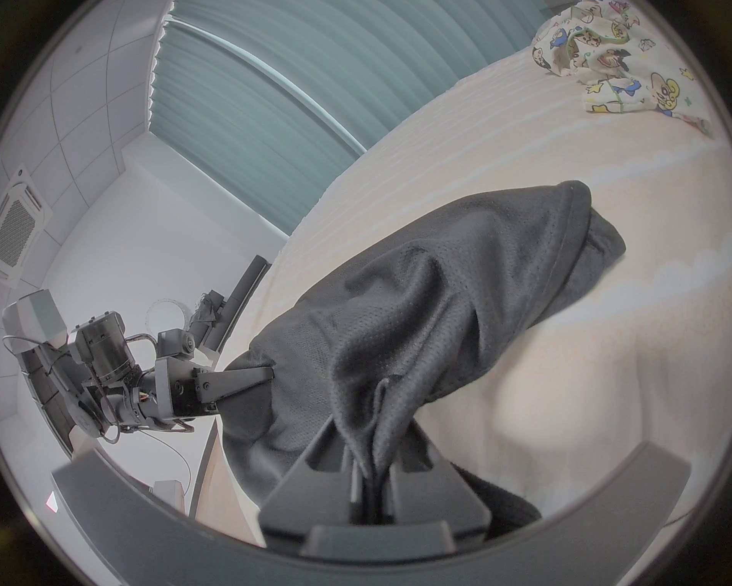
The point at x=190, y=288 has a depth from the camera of 178 cm.
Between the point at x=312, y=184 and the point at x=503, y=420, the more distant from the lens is the point at x=312, y=184.
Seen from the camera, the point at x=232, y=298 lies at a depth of 192 cm.
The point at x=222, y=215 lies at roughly 195 cm from the camera.
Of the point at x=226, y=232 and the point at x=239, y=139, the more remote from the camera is the point at x=226, y=232.
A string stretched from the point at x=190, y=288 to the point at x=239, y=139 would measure 165 cm.
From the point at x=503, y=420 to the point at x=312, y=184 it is 210 cm.
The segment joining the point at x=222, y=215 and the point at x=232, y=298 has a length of 100 cm.
